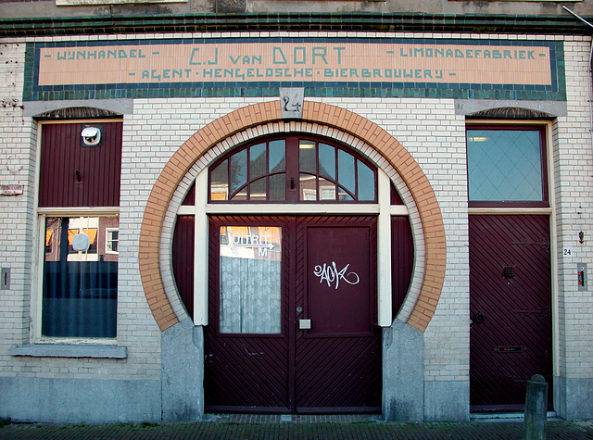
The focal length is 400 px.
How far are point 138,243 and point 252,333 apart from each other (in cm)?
197

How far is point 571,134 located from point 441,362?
11.8ft

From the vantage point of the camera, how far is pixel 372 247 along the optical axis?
18.0 feet

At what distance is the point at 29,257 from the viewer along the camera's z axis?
545 centimetres

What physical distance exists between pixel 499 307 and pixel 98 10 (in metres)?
6.96

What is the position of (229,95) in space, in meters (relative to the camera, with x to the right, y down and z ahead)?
(-0.92, -1.70, 5.43)

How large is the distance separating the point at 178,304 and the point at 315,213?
7.26 feet

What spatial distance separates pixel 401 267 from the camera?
5.46m

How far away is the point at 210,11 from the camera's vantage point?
5508 mm

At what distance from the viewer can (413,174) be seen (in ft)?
17.5

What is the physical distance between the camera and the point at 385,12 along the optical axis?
5.44 m

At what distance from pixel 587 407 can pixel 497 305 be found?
1659 mm

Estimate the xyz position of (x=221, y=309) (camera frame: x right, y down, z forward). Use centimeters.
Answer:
(-104, 125, 551)

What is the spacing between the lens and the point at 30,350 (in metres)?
5.24

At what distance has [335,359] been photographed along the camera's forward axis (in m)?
5.43

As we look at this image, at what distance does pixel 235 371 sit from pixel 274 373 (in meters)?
0.53

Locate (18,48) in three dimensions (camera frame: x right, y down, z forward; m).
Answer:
(-3.93, -2.43, 5.61)

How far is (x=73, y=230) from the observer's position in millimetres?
5652
